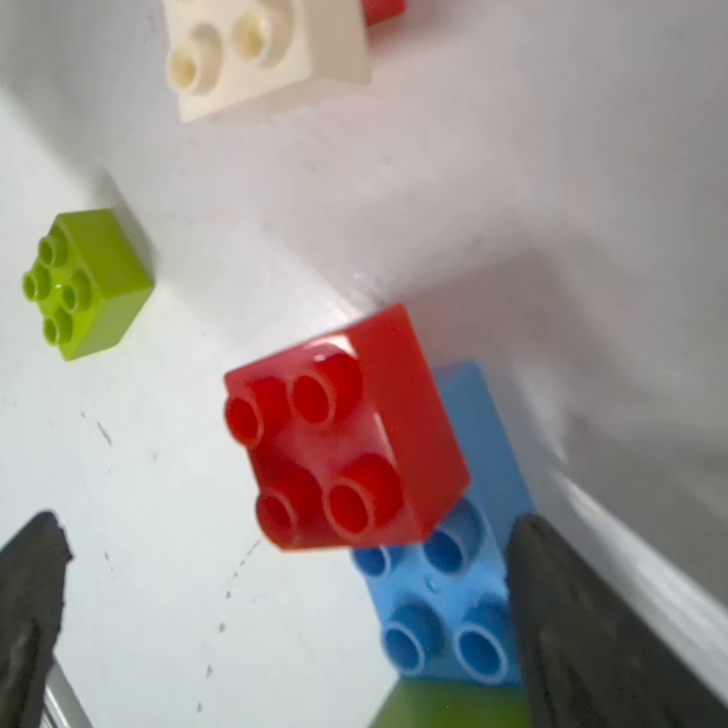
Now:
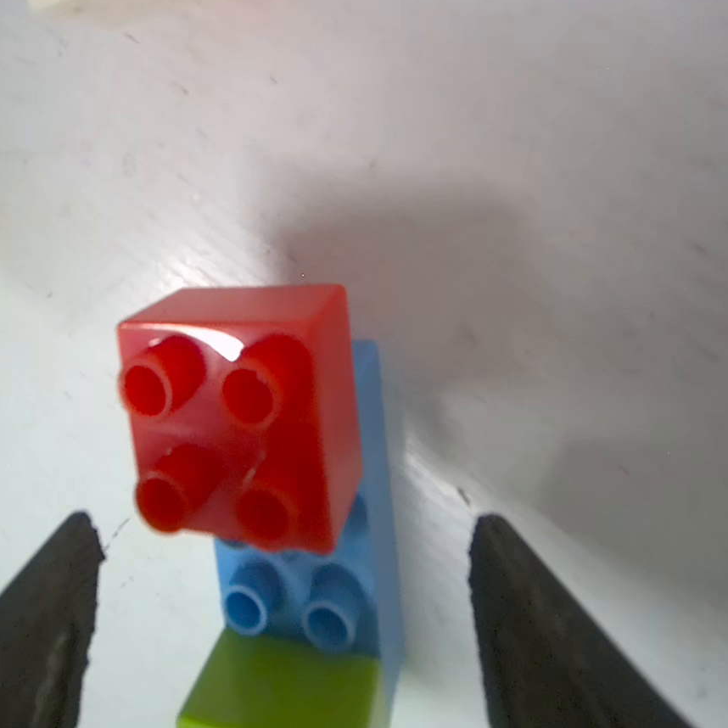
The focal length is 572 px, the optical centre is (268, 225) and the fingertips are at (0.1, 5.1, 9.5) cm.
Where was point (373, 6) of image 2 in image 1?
[475, 93]
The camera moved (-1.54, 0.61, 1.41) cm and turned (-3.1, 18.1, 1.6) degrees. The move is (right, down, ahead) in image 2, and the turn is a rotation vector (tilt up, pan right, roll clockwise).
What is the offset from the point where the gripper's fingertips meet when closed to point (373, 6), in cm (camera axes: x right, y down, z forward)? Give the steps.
Same point in image 1: (475, 93)
Lens distortion: small
Without the rotation = (475, 93) rotated by (3.1, -18.1, -1.6) degrees = (283, 66)
Parallax in x = 283 - 373 = -90 px
Pixels from centre = 283 - 268 = 15 px
Depth = (focal length * move right - pixels from centre * move ahead) / parallax = (572 * (-1.54) - 15 * 1.41) / (-90) = (-880.88 - 21.15) / (-90) = -902.03 / (-90) = 10.0 cm
Right of the camera: about 1.8 cm
Down from the camera: about -3.6 cm
Offset = (right, down, depth) - fingertips = (1.8, -3.6, 10.0) - (0.1, 5.1, 9.5) = (1.7, -8.7, 0.5) cm
Would the fingertips close on that exact spot? no
